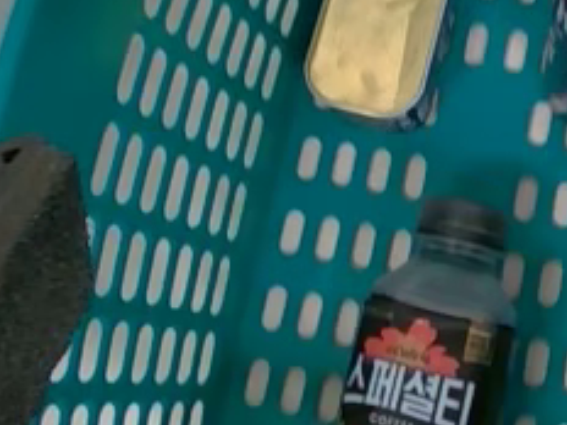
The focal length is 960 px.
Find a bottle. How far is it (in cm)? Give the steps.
Location: (433, 338)
Edges: (343, 390), (493, 421)
Size in the image = √((493 - 343)² + (421 - 390)²) = 153 px
Actual size ≈ 6.2 cm
Distance = focal length × actual size / size in the image = 960 × 6.2 / 153 = 38.9 cm
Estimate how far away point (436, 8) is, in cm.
44.0
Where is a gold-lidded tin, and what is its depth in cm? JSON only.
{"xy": [384, 25], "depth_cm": 44.0}
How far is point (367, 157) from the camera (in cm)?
47.6
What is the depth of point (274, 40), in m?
0.457
